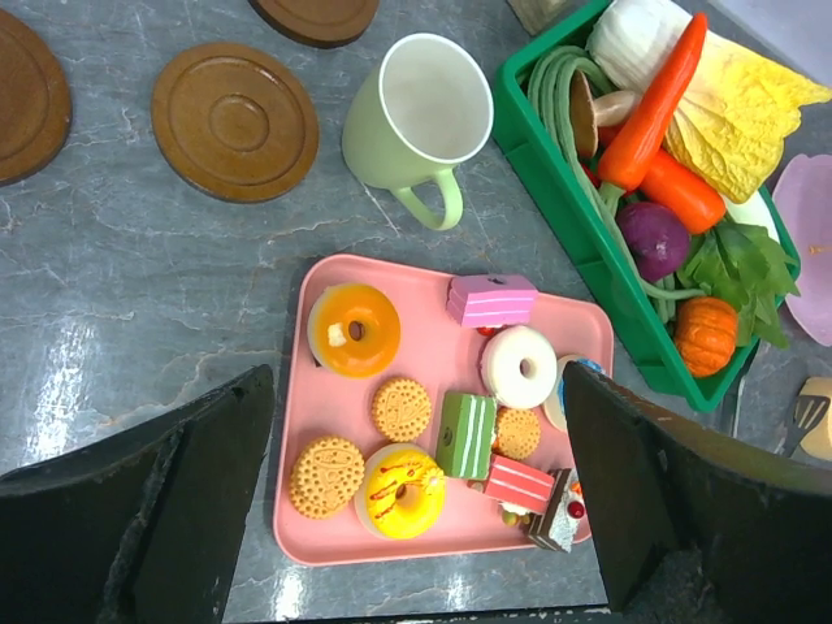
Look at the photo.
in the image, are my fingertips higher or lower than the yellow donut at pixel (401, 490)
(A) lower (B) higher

B

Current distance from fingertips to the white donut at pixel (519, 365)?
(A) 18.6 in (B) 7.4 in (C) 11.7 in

C

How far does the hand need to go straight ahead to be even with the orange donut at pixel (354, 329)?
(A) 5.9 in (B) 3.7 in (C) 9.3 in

A

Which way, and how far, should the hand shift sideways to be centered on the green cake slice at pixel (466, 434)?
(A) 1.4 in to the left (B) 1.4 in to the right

B

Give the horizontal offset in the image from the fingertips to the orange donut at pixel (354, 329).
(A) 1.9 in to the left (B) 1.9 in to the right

A

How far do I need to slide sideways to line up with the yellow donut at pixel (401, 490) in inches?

0.6 in to the left

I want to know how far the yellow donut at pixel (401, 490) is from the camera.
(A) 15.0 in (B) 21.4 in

A

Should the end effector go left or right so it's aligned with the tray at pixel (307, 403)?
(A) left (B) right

A

